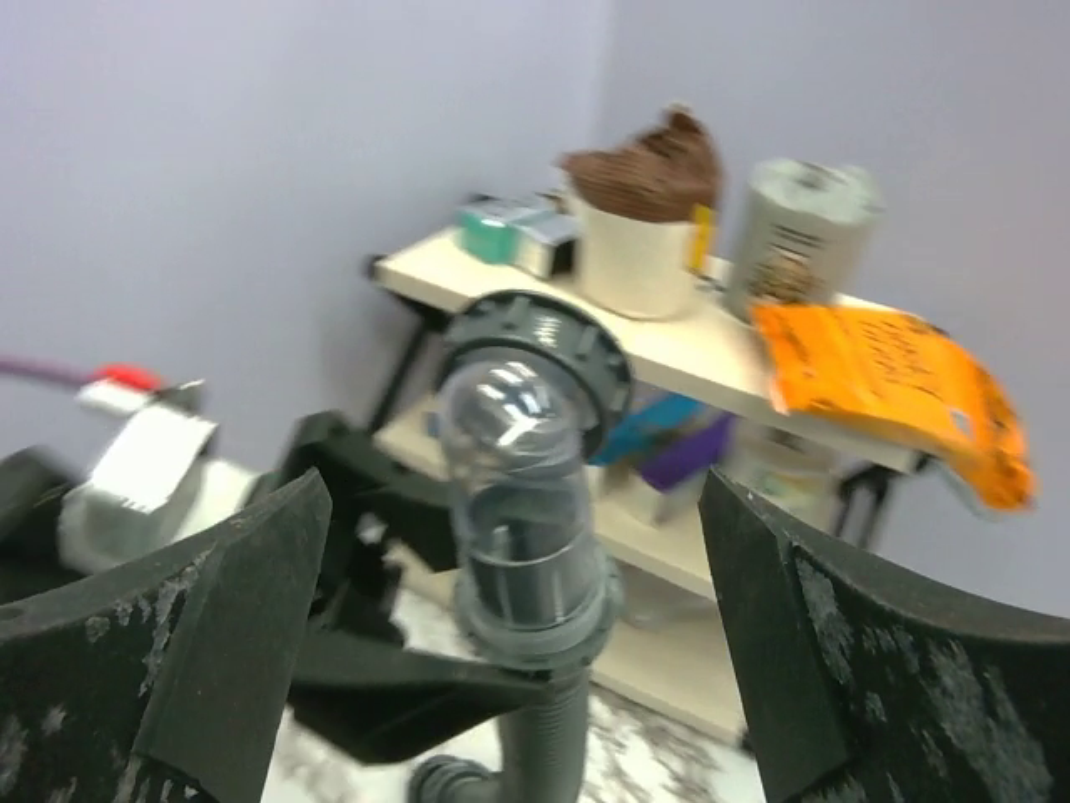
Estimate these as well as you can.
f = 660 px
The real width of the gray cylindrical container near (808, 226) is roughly 3.8 in.
